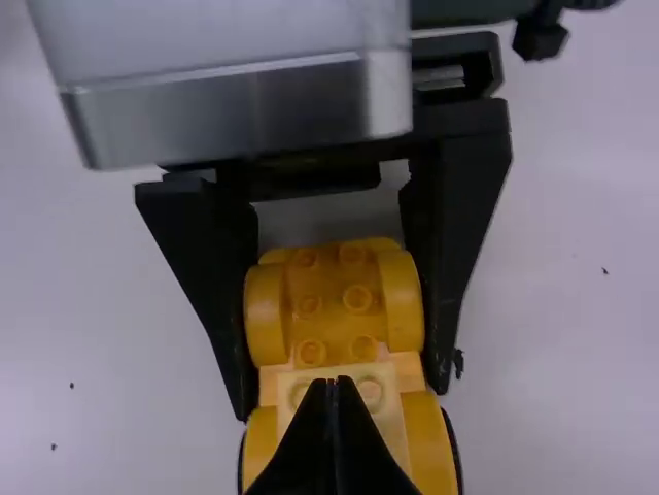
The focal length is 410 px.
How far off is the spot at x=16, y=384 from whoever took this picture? About 15.1 cm.
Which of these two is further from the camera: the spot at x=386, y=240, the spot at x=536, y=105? The spot at x=536, y=105.
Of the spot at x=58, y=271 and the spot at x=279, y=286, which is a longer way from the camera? The spot at x=58, y=271.
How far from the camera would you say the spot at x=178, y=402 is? About 14.3 cm.
